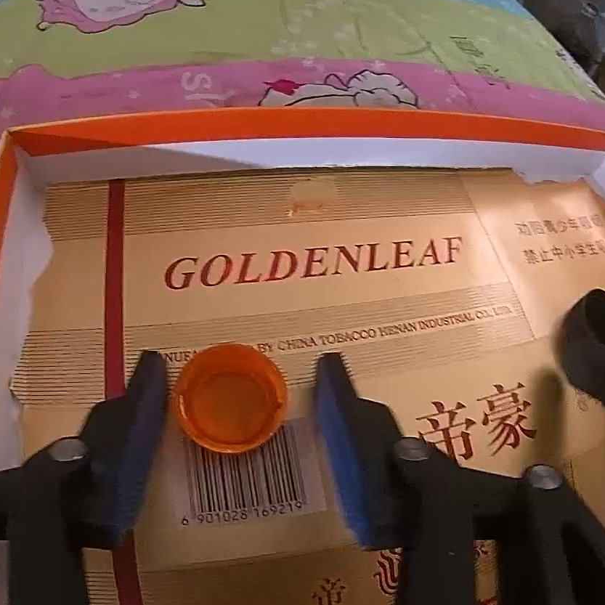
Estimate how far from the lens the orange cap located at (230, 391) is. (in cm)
11.9 centimeters or so.
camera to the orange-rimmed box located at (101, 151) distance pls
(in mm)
It's about 153 millimeters away.
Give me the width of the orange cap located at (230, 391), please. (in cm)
Around 3.0 centimeters, I'd say.
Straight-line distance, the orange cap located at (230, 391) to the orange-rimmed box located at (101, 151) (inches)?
Around 3.7 inches, point to point.
